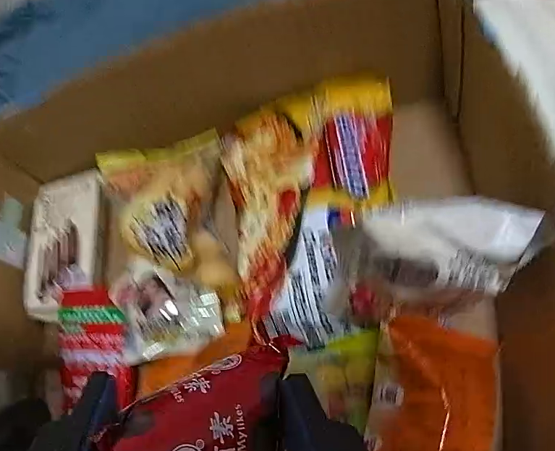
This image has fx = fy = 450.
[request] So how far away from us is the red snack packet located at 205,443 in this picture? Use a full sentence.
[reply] The range from the camera to the red snack packet located at 205,443 is 9.1 cm.
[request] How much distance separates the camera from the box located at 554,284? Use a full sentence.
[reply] The camera depth at the box located at 554,284 is 14.6 cm.
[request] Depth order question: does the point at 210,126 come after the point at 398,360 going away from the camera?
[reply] yes
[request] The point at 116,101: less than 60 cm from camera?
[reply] yes
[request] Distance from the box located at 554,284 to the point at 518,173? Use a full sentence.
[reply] Taking depth into account, the point at 518,173 and the box located at 554,284 are 5.1 cm apart.
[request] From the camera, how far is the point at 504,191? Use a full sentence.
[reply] The point at 504,191 is at a depth of 19.5 cm.
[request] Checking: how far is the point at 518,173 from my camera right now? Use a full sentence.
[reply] From where the picture was taken, the point at 518,173 is about 17.3 cm away.
